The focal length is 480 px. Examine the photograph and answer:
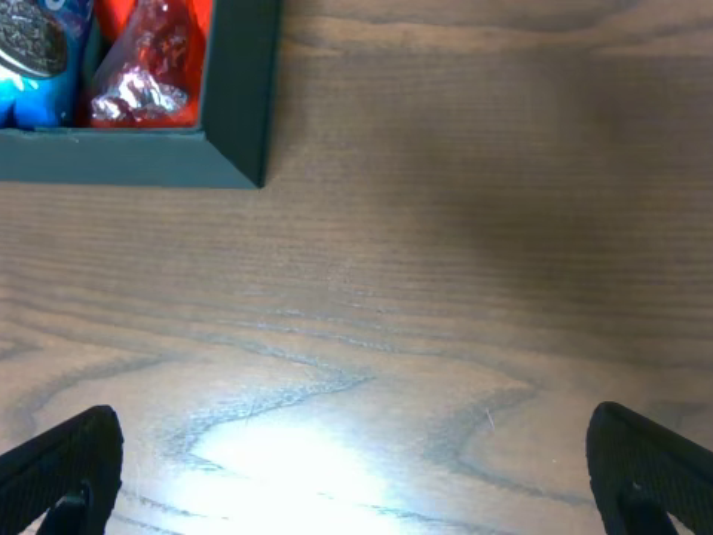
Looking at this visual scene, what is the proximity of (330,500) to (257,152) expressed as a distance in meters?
0.19

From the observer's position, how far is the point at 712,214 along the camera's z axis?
0.24 metres

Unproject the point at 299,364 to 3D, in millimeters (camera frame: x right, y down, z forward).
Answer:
(-30, 51, 255)

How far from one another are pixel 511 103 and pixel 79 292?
0.27 metres

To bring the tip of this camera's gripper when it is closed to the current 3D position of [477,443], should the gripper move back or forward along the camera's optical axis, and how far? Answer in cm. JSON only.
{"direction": "forward", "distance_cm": 14.5}

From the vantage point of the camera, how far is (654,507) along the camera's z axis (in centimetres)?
7.5

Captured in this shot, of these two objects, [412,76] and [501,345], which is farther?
[412,76]

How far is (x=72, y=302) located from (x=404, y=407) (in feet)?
0.65

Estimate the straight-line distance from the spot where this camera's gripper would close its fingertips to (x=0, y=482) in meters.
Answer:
0.06

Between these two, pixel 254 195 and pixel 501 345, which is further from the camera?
pixel 254 195

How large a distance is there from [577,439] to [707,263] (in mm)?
108

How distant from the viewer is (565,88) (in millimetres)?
261

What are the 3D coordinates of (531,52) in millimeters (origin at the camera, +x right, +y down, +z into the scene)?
(96, -118, 265)

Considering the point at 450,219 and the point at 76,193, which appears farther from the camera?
the point at 76,193

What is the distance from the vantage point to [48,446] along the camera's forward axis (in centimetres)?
7.5

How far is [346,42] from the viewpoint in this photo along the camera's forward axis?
10.96 inches

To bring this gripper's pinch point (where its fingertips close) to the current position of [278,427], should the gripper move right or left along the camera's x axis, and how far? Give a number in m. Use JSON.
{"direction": "left", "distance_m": 0.039}

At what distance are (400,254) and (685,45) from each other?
18.8 cm

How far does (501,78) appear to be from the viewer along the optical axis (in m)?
0.27

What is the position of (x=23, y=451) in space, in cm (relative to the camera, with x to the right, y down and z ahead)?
(-5.2, 2.9, 7.3)

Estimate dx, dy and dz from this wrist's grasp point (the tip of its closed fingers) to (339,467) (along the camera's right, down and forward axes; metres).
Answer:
(-0.007, 0.067, 0.150)

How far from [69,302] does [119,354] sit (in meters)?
0.04

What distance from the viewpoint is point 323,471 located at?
0.24 m

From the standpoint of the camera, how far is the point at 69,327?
27.2cm

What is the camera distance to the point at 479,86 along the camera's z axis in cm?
26.6
